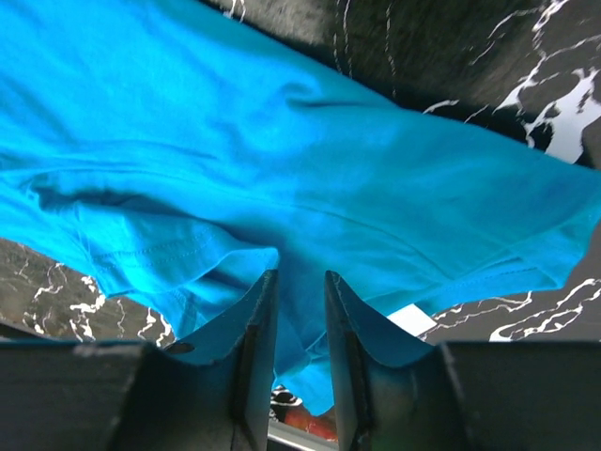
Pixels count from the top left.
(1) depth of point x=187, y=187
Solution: roughly 6.8 inches
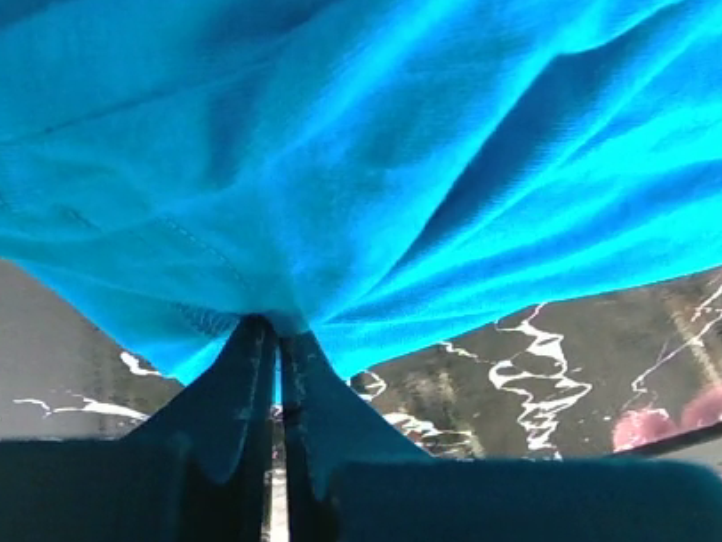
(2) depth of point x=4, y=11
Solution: roughly 2.9 inches
